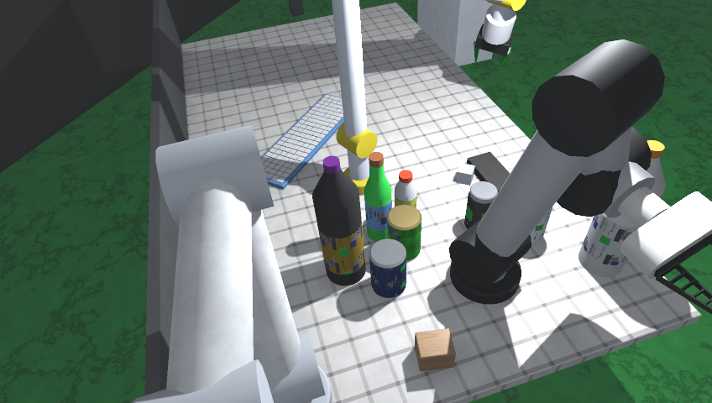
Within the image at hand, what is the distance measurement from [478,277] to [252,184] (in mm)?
541

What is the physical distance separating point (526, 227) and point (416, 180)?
1.549 ft

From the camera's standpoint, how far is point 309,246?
1.095 m

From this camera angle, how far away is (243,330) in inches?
18.03

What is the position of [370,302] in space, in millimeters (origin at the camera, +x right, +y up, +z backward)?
(31, -210, -974)

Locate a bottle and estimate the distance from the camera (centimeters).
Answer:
[339, 224], 87.3 centimeters

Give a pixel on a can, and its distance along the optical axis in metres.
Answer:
(405, 228), 0.969 metres

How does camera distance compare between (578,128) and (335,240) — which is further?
(335,240)

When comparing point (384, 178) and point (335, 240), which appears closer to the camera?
point (335, 240)

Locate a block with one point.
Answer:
(434, 349)

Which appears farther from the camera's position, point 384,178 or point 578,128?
point 384,178

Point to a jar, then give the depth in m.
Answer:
(479,201), 1.014 m

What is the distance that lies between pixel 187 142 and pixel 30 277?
1800 millimetres

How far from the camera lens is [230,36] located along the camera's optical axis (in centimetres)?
193.3

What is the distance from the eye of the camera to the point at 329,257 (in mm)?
953

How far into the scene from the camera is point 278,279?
0.652 metres

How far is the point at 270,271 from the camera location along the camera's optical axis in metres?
0.631

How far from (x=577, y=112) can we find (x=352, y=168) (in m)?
0.667

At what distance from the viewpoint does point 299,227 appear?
1.139m

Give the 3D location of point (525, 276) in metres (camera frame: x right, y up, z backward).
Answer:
(0.358, -0.159, -0.993)

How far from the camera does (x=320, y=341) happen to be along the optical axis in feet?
3.015
